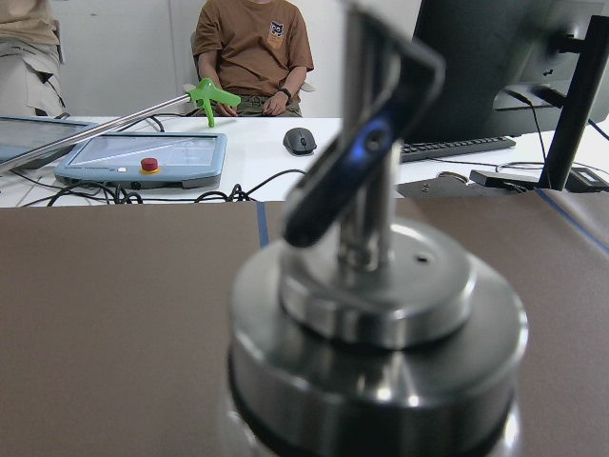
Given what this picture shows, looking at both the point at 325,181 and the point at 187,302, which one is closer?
the point at 325,181

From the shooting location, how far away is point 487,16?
612mm

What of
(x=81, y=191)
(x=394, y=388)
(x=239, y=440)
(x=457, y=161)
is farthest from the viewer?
(x=457, y=161)

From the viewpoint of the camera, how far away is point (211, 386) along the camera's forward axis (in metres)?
0.322

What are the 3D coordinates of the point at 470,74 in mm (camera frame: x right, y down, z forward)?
(246, -227, 656)

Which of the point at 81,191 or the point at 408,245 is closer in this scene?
the point at 408,245

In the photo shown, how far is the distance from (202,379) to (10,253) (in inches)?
10.43

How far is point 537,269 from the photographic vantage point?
475 millimetres

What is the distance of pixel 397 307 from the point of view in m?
0.126

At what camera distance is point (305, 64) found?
2.071 meters

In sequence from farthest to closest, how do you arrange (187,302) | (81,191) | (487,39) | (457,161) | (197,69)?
(197,69) > (457,161) > (81,191) > (487,39) > (187,302)

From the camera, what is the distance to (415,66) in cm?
11.6

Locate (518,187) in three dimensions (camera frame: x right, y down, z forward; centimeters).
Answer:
(38.7, -7.3, 80.1)

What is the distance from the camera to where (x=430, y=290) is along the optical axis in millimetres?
131

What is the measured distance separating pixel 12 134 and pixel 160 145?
31.4 cm

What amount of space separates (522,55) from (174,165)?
616mm

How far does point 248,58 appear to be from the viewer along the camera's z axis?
1.958 m

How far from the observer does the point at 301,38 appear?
6.662 feet

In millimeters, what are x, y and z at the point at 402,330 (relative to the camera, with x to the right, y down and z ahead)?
(27, 30, 125)

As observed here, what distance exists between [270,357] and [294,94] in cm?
199.2

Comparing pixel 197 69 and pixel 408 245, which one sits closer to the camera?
pixel 408 245

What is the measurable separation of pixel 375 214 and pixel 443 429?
0.065 metres

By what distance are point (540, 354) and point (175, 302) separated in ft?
1.044
